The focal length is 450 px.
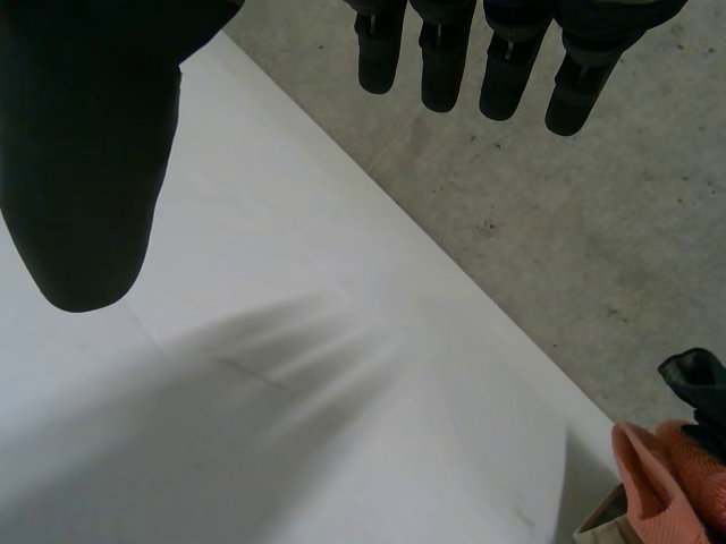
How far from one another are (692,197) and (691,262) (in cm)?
8.1

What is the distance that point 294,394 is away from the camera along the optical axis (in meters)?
0.245

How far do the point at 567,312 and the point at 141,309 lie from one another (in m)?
0.581

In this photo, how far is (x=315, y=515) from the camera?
197mm

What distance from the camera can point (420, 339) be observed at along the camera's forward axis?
1.313 ft

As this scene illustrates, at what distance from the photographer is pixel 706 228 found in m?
0.551

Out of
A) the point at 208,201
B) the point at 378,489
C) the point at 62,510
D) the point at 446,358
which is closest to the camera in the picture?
the point at 62,510

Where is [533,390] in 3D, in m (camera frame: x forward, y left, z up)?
(0.498, -0.195, -0.137)

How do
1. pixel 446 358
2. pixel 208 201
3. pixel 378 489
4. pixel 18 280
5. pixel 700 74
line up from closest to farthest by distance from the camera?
pixel 18 280 → pixel 378 489 → pixel 208 201 → pixel 446 358 → pixel 700 74

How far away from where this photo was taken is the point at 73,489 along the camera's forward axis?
0.476 ft

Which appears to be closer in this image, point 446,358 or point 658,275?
point 446,358

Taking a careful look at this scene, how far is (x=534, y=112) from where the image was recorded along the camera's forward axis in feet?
2.048

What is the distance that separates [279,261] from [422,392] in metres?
0.146

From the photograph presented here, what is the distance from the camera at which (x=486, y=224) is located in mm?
672

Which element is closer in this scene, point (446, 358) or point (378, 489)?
point (378, 489)

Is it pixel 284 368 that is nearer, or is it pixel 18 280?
pixel 18 280

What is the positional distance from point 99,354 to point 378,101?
0.636 meters

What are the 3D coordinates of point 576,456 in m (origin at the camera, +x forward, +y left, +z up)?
(0.437, -0.214, -0.185)

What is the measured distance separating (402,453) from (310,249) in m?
0.187

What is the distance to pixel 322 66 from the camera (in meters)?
0.763

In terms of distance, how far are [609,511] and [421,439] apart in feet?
0.439

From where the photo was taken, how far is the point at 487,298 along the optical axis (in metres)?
0.665

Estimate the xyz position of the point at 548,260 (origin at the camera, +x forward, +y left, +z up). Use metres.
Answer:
(0.637, -0.271, 0.012)
